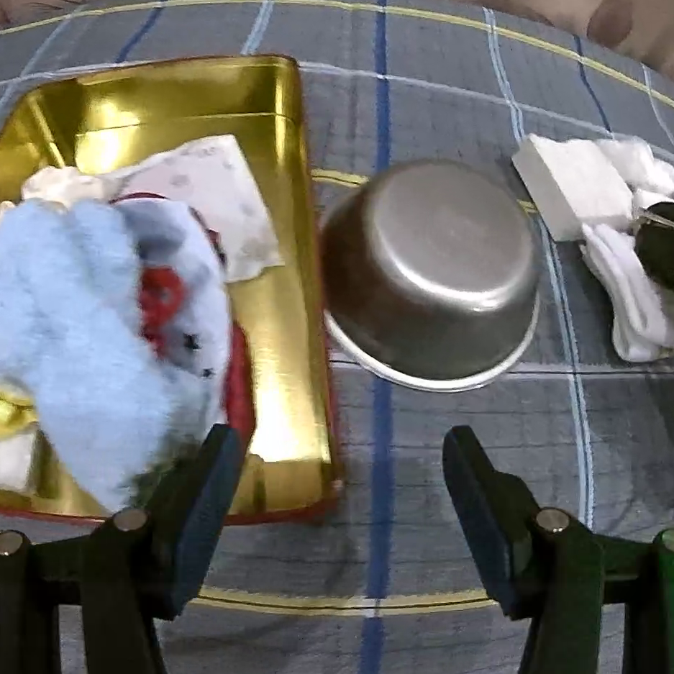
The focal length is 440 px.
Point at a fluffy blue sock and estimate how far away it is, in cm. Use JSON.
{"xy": [75, 321], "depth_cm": 12.3}
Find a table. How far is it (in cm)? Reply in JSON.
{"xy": [421, 55], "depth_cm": 31.5}
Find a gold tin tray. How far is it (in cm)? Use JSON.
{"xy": [277, 265], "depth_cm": 21.4}
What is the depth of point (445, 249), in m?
0.184
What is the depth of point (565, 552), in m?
0.064
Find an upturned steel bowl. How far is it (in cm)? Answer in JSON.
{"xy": [435, 272], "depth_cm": 18.0}
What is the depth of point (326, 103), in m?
0.274
